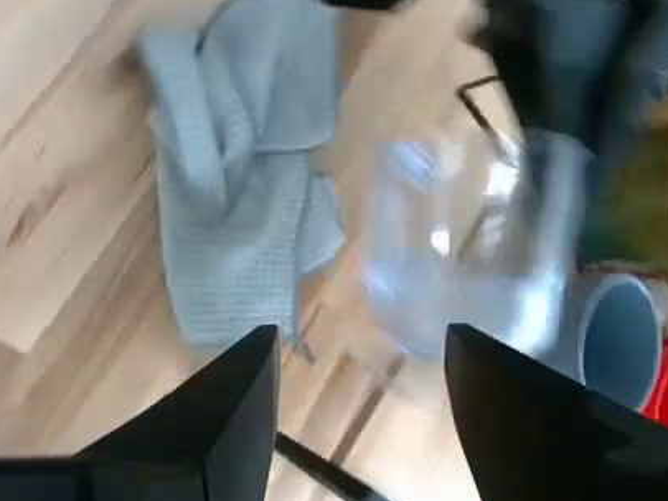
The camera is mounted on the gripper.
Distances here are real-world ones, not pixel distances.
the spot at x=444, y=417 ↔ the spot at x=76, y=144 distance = 0.434 m
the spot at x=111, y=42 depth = 0.388 m
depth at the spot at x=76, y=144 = 0.374 m
